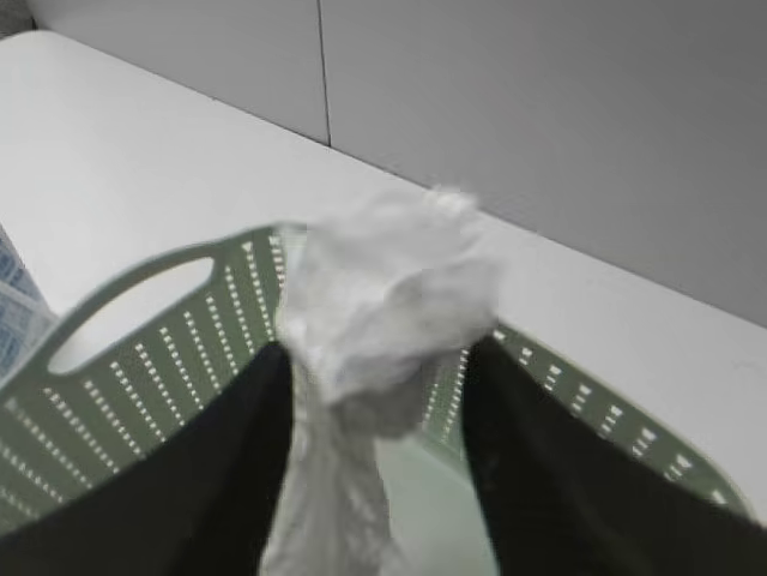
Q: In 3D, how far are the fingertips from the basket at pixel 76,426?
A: 14.9 centimetres
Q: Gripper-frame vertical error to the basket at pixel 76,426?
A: down 6.9 centimetres
